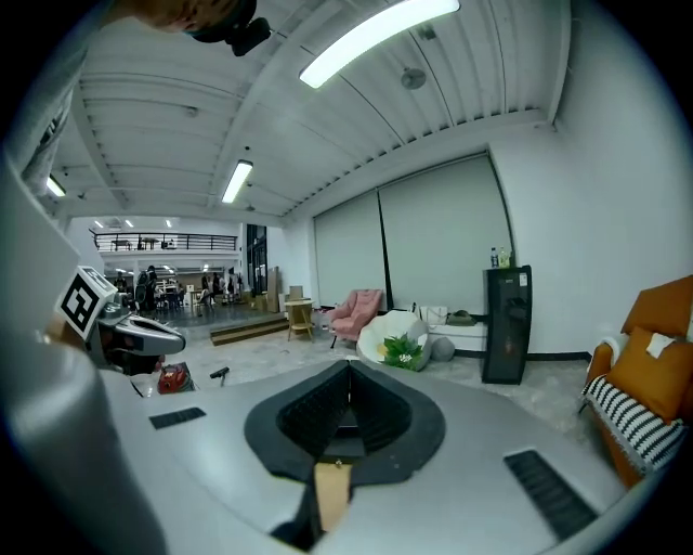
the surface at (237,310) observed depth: 15.0 feet
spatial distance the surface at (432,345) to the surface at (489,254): 4.3 feet
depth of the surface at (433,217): 6.6 feet
